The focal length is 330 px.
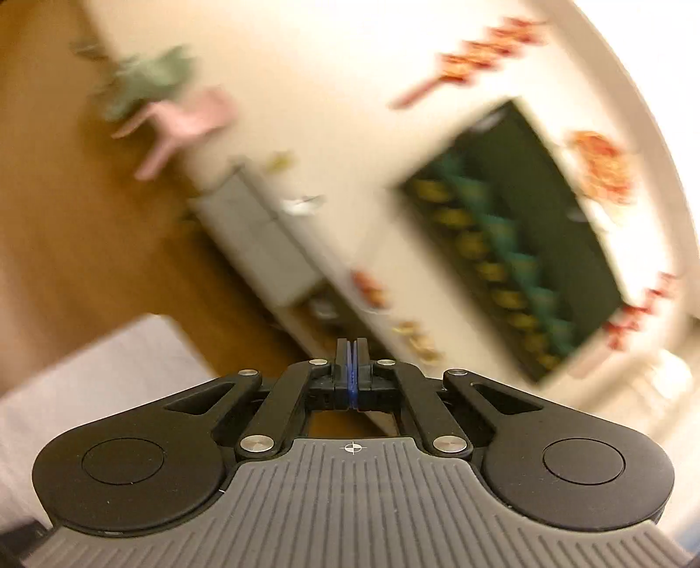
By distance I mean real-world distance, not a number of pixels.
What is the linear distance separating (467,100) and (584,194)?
0.824 meters

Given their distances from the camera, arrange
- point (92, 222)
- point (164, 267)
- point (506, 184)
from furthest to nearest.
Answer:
point (506, 184) > point (164, 267) > point (92, 222)

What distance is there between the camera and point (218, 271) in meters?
1.501

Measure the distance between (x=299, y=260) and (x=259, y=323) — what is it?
1.290 ft

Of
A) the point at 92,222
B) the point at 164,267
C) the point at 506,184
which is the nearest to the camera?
the point at 92,222

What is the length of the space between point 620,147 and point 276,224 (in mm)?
2018

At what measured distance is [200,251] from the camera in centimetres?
147.1

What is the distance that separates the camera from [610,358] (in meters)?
1.665

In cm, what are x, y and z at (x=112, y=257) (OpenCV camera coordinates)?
(-87.5, -6.8, 94.2)

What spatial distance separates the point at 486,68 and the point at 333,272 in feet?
4.505

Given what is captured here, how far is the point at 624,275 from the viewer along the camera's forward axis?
1548mm

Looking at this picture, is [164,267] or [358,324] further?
[358,324]

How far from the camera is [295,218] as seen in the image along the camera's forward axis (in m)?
1.393

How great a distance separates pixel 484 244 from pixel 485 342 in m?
0.577

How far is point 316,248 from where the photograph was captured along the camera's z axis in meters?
1.374

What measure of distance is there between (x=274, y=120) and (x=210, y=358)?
1249 mm

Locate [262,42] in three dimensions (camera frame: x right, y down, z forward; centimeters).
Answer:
(-54.2, -135.9, 149.7)

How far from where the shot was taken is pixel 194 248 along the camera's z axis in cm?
144.3

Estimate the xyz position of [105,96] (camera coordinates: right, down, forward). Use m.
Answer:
(-1.529, -1.099, 1.333)

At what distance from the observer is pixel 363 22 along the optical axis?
1.430 metres

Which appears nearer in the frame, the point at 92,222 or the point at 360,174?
the point at 92,222

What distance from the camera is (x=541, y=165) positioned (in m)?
1.403

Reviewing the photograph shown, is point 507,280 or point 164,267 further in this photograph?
point 507,280
